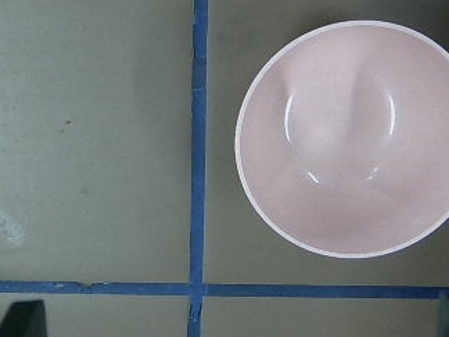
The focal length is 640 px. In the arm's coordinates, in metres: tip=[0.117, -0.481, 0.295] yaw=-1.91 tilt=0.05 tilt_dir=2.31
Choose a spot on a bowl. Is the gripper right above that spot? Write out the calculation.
Bowl: at (361, 122)
Spot straight below the gripper: (218, 104)
Offset right in the picture ≈ 0.100 m
Offset up in the picture ≈ -0.013 m
Picture right, in the arm's axes = (cos(yaw), sin(yaw)) = (cos(-1.91), sin(-1.91)) = (-0.333, -0.943)
Picture up, in the arm's axes = (-sin(yaw), cos(yaw)) = (0.943, -0.333)
Move = offset right × picture right + offset up × picture up = 0.100 × (-0.333, -0.943) + (-0.013) × (0.943, -0.333) = (-0.046, -0.090) m
New position = tip + move = (0.117, -0.481) + (-0.046, -0.090) = (0.071, -0.571) m
Length of the move = √((-0.046)² + (-0.090)²) = 0.101 m
Lined up (within 0.02 m)? 0.101 ≥ 0.02, so no
